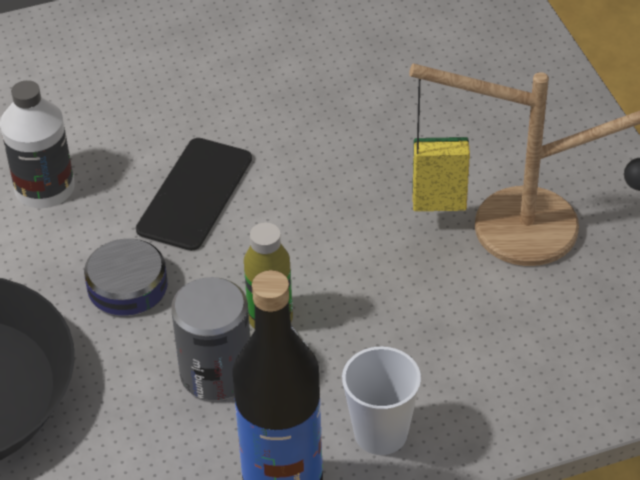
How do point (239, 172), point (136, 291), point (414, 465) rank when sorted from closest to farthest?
1. point (414, 465)
2. point (136, 291)
3. point (239, 172)

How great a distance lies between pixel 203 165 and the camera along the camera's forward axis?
6.372 feet

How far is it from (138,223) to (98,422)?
0.262 meters

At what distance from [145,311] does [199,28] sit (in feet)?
1.493

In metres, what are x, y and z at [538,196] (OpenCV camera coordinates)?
(0.238, -0.047, 1.891)

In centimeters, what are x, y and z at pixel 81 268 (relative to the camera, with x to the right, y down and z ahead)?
(-25.5, 3.0, 185.3)

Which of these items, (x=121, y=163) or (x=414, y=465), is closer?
(x=414, y=465)

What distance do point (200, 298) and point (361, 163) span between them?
1.148 ft

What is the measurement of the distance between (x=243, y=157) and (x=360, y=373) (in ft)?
1.248

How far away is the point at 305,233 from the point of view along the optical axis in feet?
6.168

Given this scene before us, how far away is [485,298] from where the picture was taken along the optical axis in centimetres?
181.2

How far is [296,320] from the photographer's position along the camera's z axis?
1.797 meters

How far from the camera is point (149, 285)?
70.41 inches

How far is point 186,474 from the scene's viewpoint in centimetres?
167.0

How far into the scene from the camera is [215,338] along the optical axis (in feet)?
5.424

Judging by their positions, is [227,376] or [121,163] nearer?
[227,376]

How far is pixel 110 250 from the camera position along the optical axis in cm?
182.2

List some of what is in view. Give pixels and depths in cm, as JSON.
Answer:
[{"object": "can", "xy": [209, 335], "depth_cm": 164.9}, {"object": "bottle", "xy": [36, 148], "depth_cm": 184.7}]
